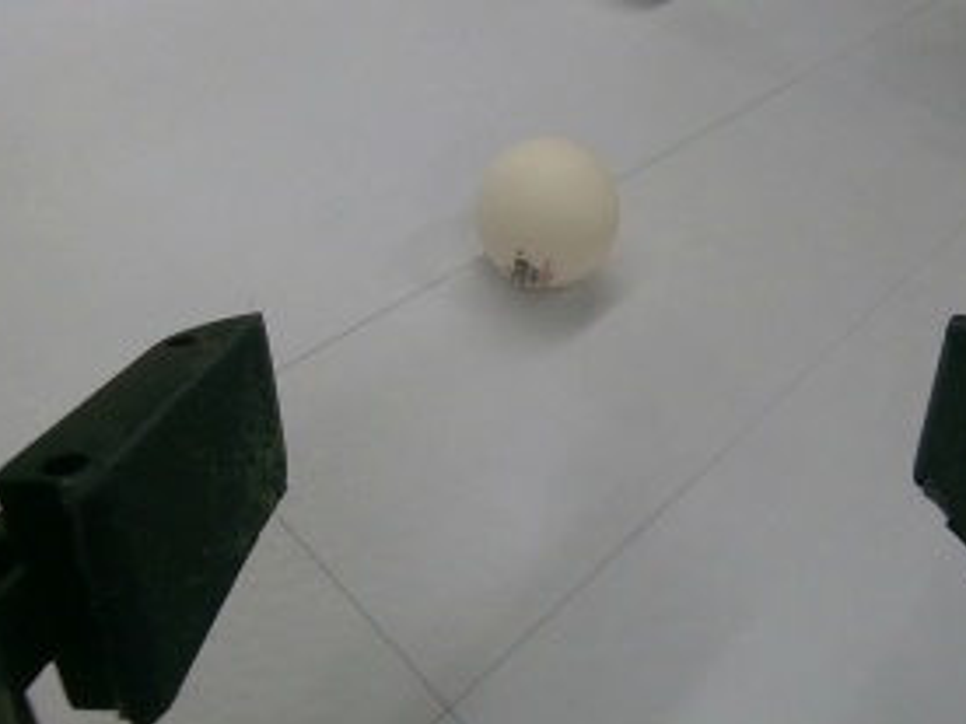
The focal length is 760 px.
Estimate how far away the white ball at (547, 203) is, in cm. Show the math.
Physical span ≈ 3.8 cm
Opposite edges: (547, 138), (547, 285)
Span in pixels = 285 - 138 = 147 px
Distance from the camera = focal length * physical span / span in pixels = 760 * 3.8 / 147 = 19.6 cm
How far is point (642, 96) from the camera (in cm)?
29.0
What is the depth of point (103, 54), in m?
0.261
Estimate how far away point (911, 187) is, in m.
0.276
